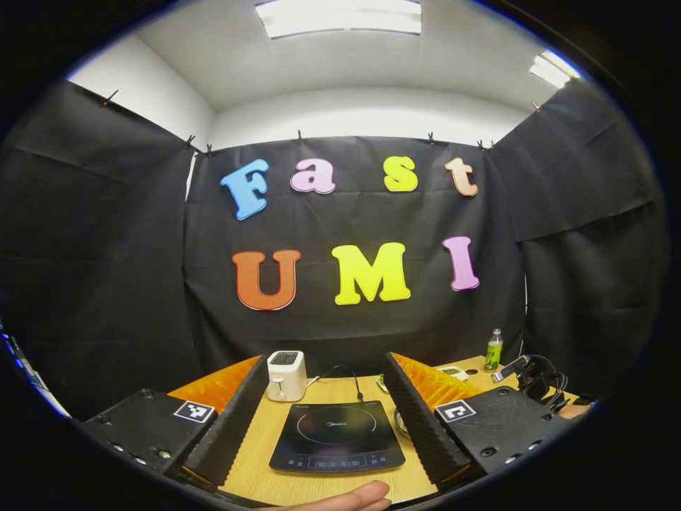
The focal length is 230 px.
distance camera point (335, 167)
a) 187.9 cm
b) 308.3 cm
c) 114.5 cm

c

Determine the distance from point (344, 169) to point (335, 167).
a) 3.1 cm
b) 4.7 cm
c) 2.1 cm

b

Distance of point (190, 143) from camera < 70 cm?
a) No
b) Yes

a

What depth does the camera see point (299, 113) at?
a) 404.4 cm
b) 262.3 cm
c) 170.1 cm
d) 110.3 cm

c

Say how much deeper point (167, 272) sits than point (291, 419).
a) 70.8 cm
b) 35.5 cm

b

Can you measure point (167, 272) to point (299, 113)?
a) 389.7 cm
b) 90.4 cm
c) 187.7 cm

c

Work out how far point (488, 257) is from the camera's viewpoint.
a) 103.1 cm
b) 68.6 cm

a

depth from camera for point (344, 169)
a) 114.7 cm
b) 228.0 cm

a

